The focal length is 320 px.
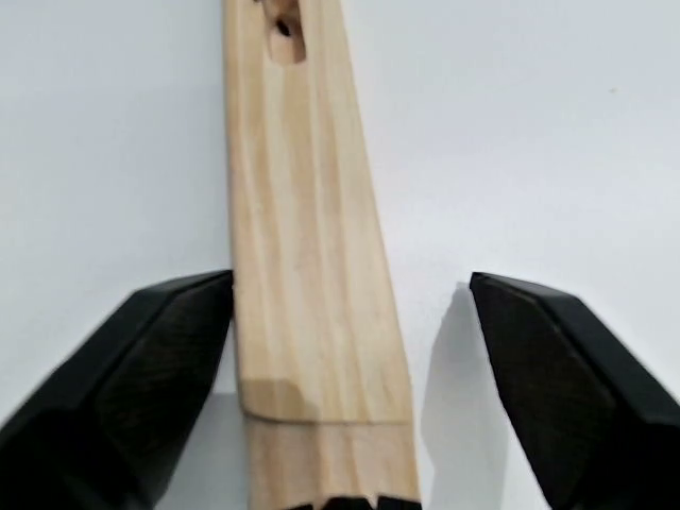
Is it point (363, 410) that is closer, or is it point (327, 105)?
point (363, 410)

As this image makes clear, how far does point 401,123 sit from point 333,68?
0.03 meters

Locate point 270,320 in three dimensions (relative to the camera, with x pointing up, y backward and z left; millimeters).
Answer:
(-13, -81, 19)

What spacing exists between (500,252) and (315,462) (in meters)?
0.08

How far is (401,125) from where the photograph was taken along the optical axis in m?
0.12

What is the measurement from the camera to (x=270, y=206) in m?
0.09

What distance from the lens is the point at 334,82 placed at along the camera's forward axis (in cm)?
9.9

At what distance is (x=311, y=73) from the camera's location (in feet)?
0.33

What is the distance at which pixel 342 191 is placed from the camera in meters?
0.09

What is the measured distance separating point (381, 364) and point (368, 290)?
19mm

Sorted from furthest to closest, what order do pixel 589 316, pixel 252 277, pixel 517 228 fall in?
1. pixel 517 228
2. pixel 252 277
3. pixel 589 316

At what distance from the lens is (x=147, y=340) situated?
6.0 cm

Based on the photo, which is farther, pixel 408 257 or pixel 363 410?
pixel 408 257

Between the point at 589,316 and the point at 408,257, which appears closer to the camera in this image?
the point at 589,316

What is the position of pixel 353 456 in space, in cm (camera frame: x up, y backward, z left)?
(-4.0, -7.0, -0.2)

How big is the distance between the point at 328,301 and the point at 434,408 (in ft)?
0.15

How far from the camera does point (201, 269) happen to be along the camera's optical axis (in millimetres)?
98

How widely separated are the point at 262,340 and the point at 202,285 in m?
0.02

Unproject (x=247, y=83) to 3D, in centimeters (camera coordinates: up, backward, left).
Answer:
(5.7, -9.8, 3.0)

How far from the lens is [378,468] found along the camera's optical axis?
0.228 ft

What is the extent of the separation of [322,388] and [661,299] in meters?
0.12

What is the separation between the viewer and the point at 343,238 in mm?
87

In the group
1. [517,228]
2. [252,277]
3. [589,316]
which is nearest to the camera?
[589,316]
